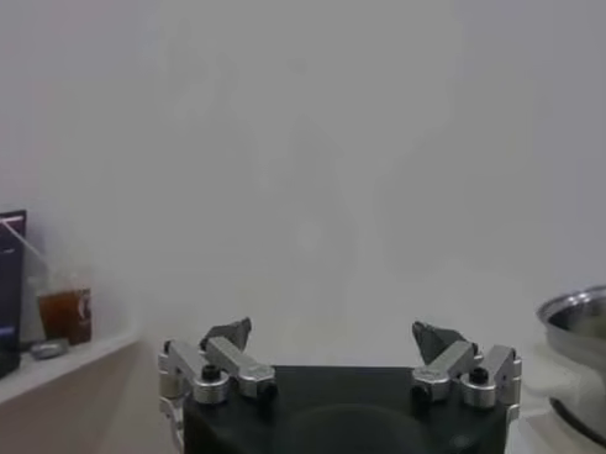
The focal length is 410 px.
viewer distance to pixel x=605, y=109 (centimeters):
60.6
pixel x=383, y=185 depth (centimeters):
66.5
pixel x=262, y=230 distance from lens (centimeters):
70.1
